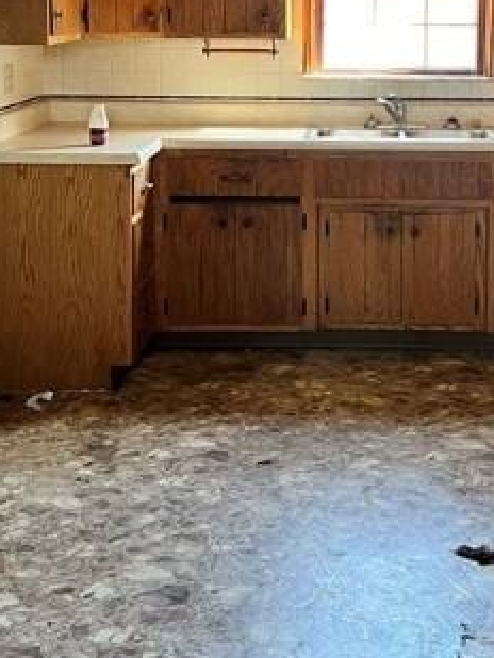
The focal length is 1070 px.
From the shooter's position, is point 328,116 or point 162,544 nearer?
point 162,544

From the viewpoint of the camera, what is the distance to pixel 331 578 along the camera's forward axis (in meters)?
3.03

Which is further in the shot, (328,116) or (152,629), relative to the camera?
(328,116)

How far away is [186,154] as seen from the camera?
4.61 metres

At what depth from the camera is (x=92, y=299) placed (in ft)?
14.1

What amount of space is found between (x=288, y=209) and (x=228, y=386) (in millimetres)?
795

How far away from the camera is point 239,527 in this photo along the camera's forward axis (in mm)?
3335

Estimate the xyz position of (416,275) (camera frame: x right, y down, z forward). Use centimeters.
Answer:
(74, -23, 466)

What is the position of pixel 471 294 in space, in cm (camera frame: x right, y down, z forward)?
(98, -15, 464)

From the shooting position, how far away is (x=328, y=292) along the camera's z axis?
474 centimetres

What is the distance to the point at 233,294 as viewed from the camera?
479 cm

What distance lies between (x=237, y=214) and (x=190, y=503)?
157 centimetres

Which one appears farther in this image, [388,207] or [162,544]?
[388,207]

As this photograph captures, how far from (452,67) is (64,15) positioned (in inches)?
73.0

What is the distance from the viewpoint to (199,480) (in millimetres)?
3650

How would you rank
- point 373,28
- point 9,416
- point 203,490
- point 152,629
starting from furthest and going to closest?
point 373,28
point 9,416
point 203,490
point 152,629

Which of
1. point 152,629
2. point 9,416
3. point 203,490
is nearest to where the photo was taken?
point 152,629

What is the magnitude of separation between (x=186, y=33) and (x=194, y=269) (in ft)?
3.53

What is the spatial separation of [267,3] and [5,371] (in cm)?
194

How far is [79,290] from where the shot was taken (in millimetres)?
4302

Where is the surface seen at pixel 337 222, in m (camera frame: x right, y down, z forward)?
(0.39, -0.46, 4.63)

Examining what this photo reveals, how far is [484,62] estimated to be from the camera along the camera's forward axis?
195 inches

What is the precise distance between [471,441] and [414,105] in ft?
6.03
